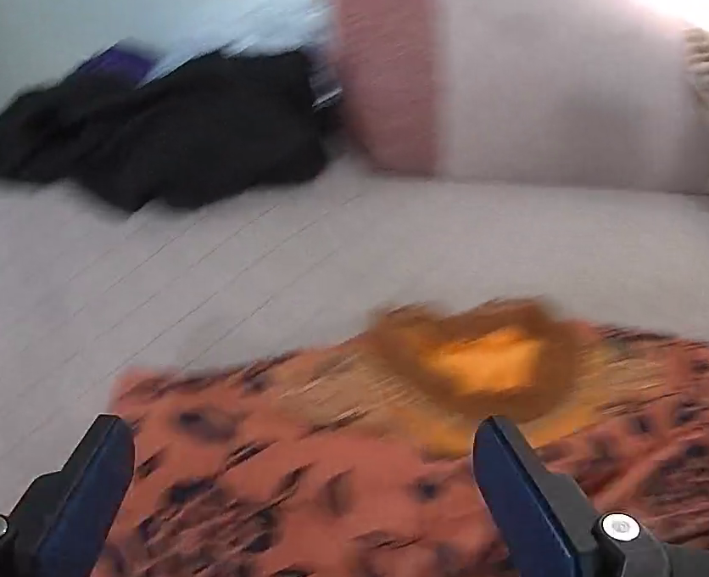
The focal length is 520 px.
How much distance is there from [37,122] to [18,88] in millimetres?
370

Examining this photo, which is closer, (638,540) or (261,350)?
(638,540)

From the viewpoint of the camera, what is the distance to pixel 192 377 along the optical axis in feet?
0.94

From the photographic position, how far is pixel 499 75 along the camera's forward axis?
44.1cm

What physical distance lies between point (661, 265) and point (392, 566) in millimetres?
345

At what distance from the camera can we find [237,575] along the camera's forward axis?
206 millimetres

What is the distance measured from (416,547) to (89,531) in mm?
181

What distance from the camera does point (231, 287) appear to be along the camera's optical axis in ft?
1.14

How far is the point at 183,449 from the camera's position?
0.811ft

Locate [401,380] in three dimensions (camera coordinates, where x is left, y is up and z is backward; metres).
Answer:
(-0.027, -0.052, -0.291)

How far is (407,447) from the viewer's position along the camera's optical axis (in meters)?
0.26

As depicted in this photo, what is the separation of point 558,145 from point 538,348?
24.8 cm

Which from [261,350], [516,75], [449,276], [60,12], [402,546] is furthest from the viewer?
[60,12]

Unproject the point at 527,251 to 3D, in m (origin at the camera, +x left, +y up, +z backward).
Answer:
(-0.138, 0.029, -0.400)

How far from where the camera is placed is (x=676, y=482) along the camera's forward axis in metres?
0.24

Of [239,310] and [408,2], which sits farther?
[408,2]

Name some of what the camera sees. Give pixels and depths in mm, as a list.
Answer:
- pink bolster [506, 82]: 444 mm
- pale quilted bed [148, 277]: 348 mm

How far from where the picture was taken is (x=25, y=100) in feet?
1.40
